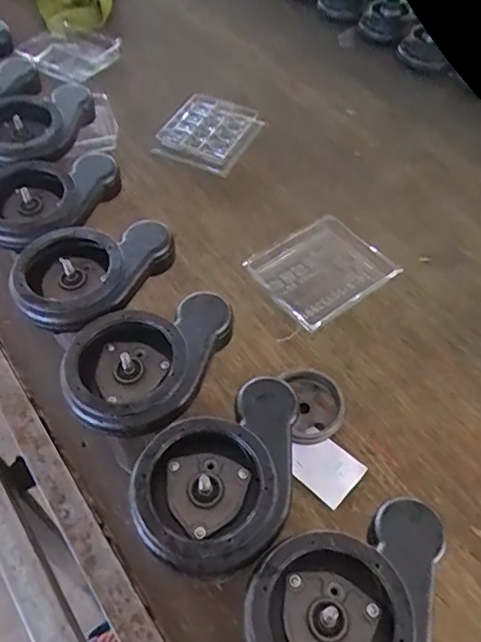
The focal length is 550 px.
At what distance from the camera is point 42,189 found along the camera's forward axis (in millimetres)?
636

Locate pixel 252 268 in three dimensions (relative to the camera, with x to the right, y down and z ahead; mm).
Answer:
(17, -74, 778)

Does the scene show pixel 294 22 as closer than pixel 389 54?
No

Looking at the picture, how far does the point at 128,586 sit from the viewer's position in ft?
1.785

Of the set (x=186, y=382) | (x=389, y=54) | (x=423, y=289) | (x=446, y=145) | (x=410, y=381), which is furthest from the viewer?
(x=389, y=54)

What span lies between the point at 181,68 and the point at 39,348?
847 millimetres

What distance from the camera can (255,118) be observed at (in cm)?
103.9

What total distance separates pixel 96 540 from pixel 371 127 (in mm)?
911

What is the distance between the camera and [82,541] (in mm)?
566

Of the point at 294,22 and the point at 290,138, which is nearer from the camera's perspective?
the point at 290,138

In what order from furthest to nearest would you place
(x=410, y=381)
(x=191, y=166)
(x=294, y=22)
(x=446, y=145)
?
(x=294, y=22) > (x=446, y=145) > (x=191, y=166) > (x=410, y=381)

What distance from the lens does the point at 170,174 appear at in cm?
93.4

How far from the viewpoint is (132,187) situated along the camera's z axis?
886mm

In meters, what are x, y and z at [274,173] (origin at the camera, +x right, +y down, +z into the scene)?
(0.061, -0.265, 0.980)

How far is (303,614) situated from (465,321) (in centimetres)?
50.7

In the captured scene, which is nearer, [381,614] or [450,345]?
[381,614]

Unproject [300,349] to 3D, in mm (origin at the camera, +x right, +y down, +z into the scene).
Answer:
(80, 39, 726)

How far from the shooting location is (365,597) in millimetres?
398

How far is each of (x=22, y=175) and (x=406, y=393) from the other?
21.52 inches

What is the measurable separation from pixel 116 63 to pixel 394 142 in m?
0.625

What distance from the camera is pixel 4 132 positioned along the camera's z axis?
718 mm

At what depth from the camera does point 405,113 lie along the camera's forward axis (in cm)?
115.2

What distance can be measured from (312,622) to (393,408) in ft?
1.143
